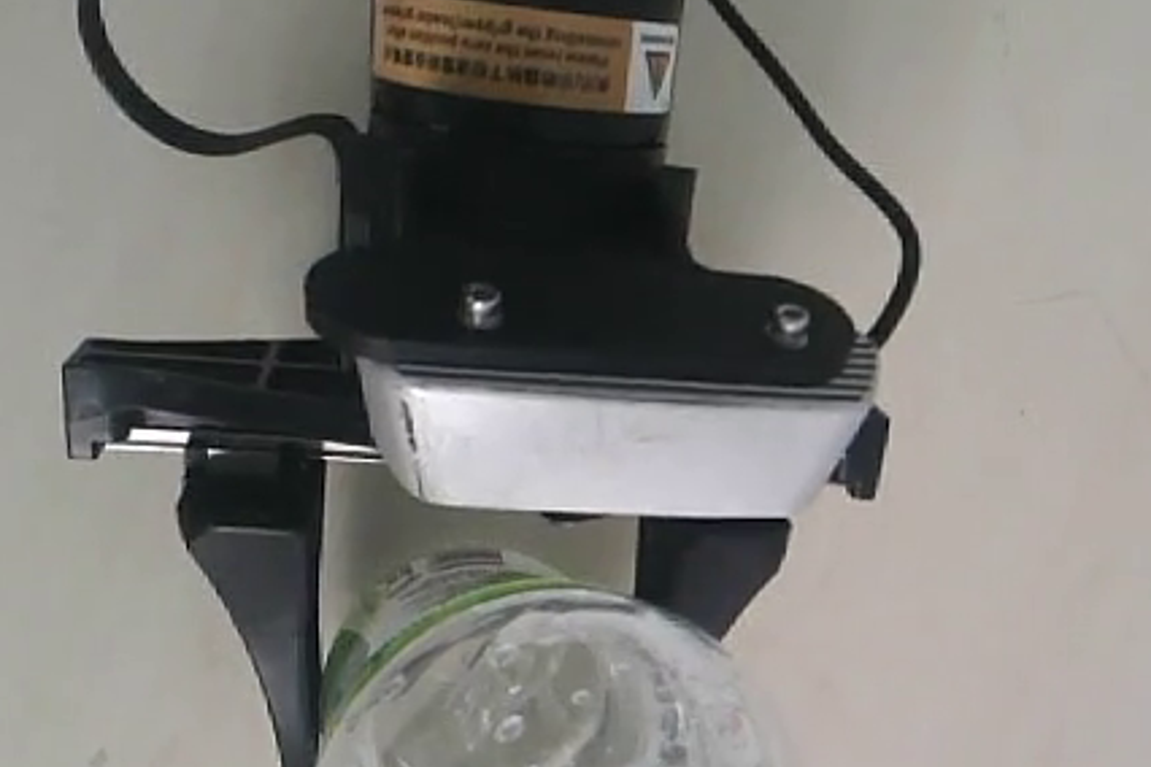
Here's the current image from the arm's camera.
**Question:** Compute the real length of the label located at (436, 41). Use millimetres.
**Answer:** It's about 54 millimetres long.

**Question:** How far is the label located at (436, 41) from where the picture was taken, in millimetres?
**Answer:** That's 234 millimetres.

